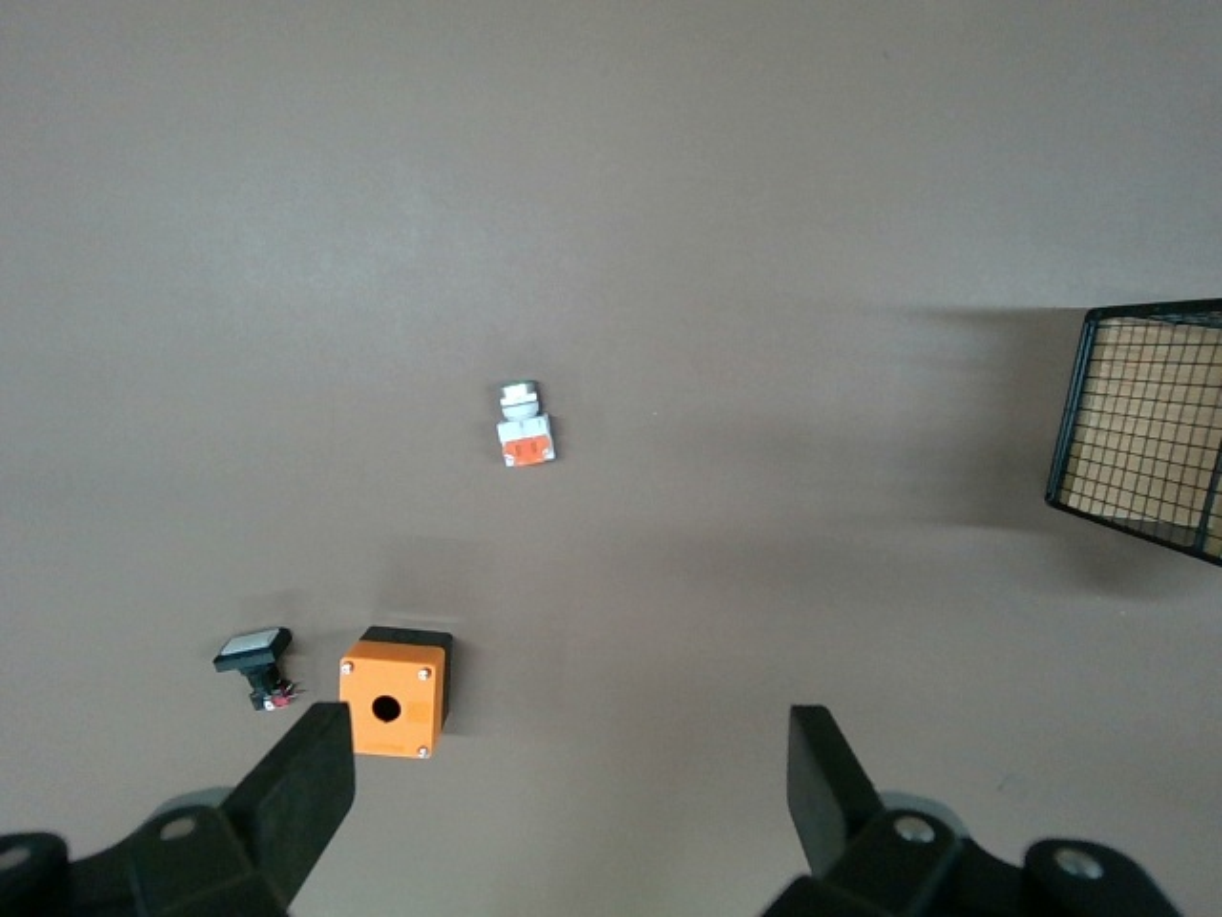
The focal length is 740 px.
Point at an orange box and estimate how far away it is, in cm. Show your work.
Location: (396, 669)
Edge pixels: (389, 755), (398, 630)
Span in pixels = √((398 − 389)² + (755 − 630)²) = 125 px
True span ≈ 9.6 cm
Distance from the camera = focal length × true span ÷ span in pixels = 740 × 9.6 ÷ 125 = 56.8 cm
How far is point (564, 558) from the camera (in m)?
0.601
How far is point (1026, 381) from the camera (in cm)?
58.0
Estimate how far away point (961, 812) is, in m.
0.643
